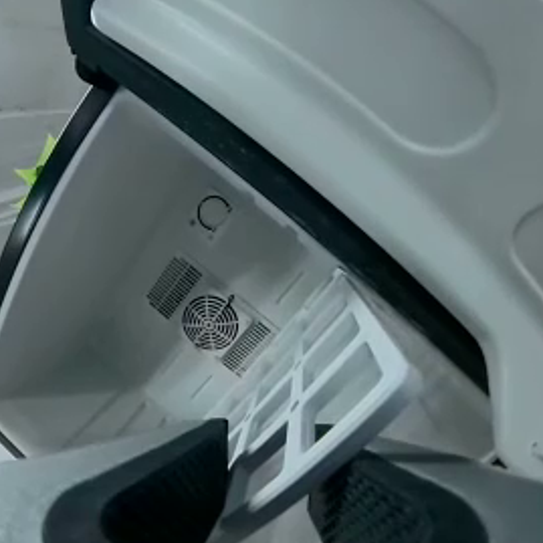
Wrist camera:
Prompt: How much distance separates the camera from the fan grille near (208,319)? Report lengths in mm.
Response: 424 mm

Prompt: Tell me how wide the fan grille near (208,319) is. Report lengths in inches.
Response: 3.3 in

